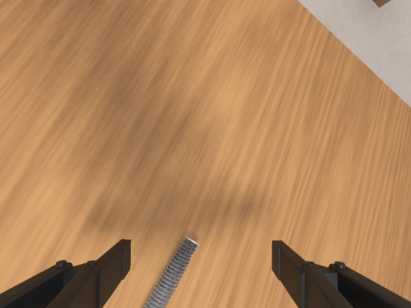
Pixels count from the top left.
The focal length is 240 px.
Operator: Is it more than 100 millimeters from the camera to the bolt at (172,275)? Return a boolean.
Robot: true
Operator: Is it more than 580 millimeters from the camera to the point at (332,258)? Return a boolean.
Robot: false
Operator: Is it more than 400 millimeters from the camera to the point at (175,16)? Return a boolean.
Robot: false
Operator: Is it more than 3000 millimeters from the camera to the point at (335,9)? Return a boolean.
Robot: false
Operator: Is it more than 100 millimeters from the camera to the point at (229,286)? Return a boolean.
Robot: true
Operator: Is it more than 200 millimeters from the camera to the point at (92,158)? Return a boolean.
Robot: true
